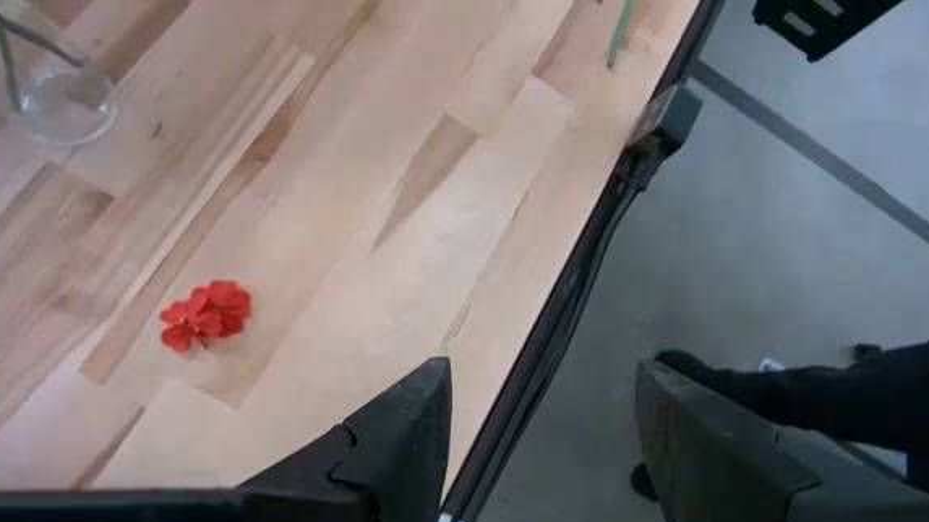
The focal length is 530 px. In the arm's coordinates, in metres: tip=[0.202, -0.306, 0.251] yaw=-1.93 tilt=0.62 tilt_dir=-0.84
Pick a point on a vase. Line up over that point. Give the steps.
Vase: at (47, 88)
Where the gripper would land: (399, 396)
Error right in the image ≈ -0.222 m
Error up in the image ≈ 0.188 m
Image right, in the arm's axes = (cos(yaw), sin(yaw)) = (cos(-1.93), sin(-1.93)) = (-0.352, -0.936)
Image up, in the arm's axes = (-sin(yaw), cos(yaw)) = (0.936, -0.352)
Move = error right · image right + error up · image up = -0.222 · (-0.352, -0.936) + 0.188 · (0.936, -0.352) = (0.254, 0.142) m
New position = tip + move = (0.202, -0.306) + (0.254, 0.142) = (0.456, -0.164) m
Length of the move = √(0.254² + 0.142²) = 0.291 m
Lined up before the move (within 0.02 m)? 0.291 ≥ 0.02, so no
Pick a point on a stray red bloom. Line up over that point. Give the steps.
Stray red bloom: at (205, 316)
Where the gripper would land: (399, 396)
Error right in the image ≈ -0.119 m
Error up in the image ≈ 0.047 m
Image right, in the arm's axes = (cos(yaw), sin(yaw)) = (cos(-1.93), sin(-1.93)) = (-0.352, -0.936)
Image up, in the arm's axes = (-sin(yaw), cos(yaw)) = (0.936, -0.352)
Move = error right · image right + error up · image up = -0.119 · (-0.352, -0.936) + 0.047 · (0.936, -0.352) = (0.086, 0.095) m
New position = tip + move = (0.202, -0.306) + (0.086, 0.095) = (0.288, -0.211) m
Length of the move = √(0.086² + 0.095²) = 0.128 m
Lined up before the move (within 0.02 m)? 0.128 ≥ 0.02, so no
